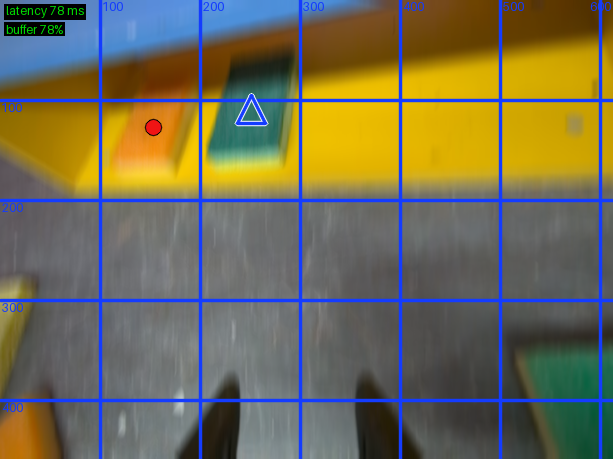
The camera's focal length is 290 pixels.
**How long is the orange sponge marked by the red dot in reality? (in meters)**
0.112 meters

